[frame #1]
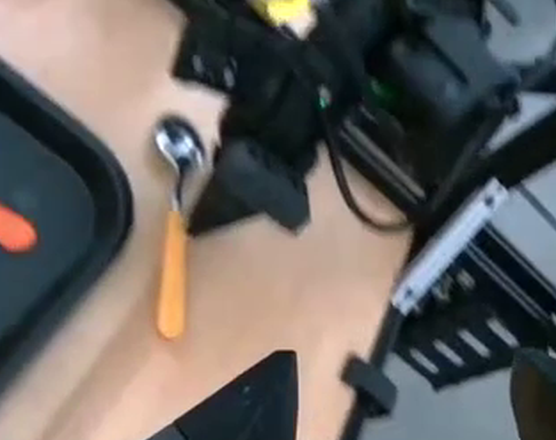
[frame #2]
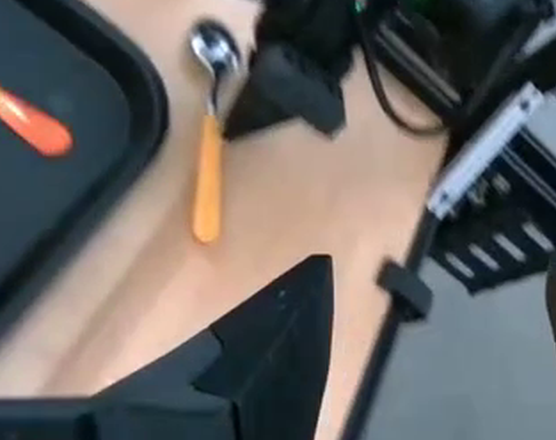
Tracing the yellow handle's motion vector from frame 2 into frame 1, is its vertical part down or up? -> down
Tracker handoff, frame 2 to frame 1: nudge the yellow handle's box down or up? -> down
